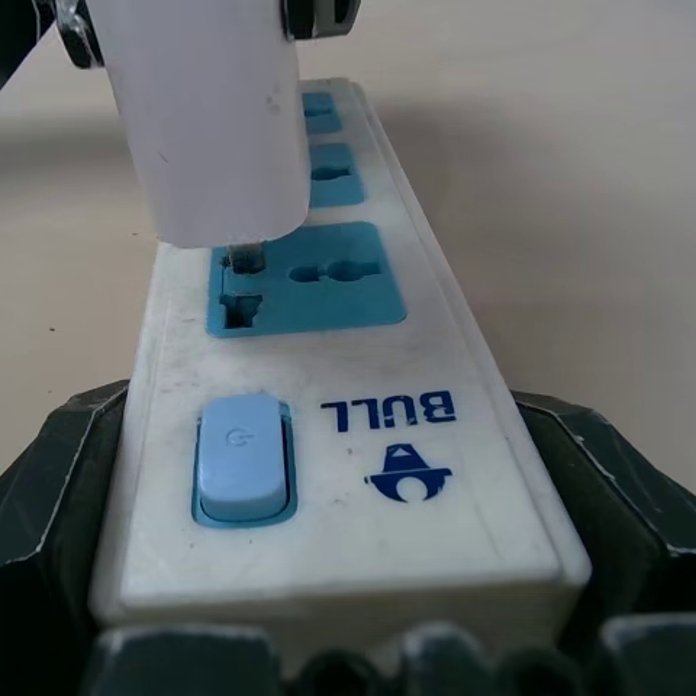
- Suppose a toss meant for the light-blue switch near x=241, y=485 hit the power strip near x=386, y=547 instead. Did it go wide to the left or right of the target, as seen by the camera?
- Right.
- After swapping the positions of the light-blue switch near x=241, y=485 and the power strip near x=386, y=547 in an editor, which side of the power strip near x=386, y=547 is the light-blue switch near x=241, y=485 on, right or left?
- Right.
